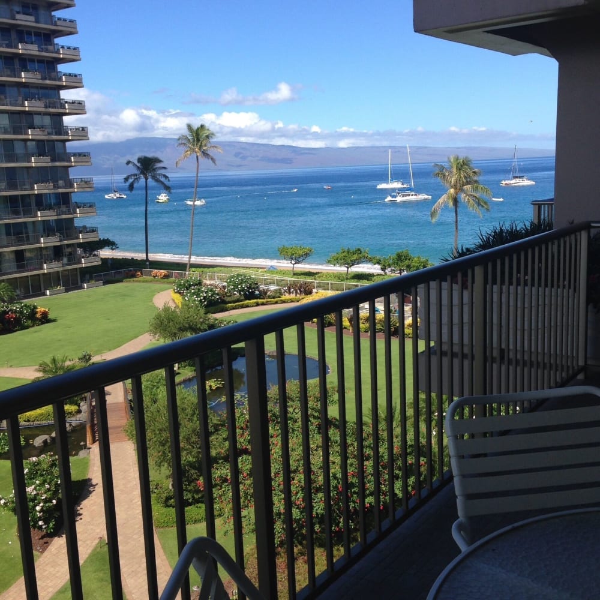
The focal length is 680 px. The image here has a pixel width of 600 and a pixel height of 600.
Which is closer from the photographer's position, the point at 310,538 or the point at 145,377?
the point at 310,538

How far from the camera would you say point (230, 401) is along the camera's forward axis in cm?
169

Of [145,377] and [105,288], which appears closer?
[145,377]

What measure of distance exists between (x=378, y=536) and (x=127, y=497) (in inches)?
541

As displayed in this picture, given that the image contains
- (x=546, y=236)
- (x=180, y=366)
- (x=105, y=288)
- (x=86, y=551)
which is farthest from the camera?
(x=105, y=288)

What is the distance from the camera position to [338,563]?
221 centimetres

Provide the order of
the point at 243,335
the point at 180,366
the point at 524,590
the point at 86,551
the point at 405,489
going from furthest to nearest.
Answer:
the point at 180,366, the point at 86,551, the point at 405,489, the point at 243,335, the point at 524,590

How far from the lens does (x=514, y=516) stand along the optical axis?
8.59ft

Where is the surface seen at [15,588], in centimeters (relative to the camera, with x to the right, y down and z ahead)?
(-455, 463, 1086)

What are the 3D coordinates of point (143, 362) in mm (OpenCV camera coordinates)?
(-309, 124, 1342)

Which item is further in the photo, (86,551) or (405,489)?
(86,551)

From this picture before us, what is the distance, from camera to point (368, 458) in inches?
401

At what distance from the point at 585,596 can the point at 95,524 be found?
11703 mm

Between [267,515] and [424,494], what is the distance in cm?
113

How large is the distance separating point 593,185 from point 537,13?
1.94m

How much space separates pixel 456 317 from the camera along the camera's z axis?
498 centimetres

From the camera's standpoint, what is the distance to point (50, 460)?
11234 mm

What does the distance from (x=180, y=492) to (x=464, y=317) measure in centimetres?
364

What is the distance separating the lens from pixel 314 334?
2981 cm

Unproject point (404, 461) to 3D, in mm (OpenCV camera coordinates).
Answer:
(396, 609, 2562)

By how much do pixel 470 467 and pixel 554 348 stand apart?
2.61 m

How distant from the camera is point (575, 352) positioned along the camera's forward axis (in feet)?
14.4

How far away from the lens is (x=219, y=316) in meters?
35.5
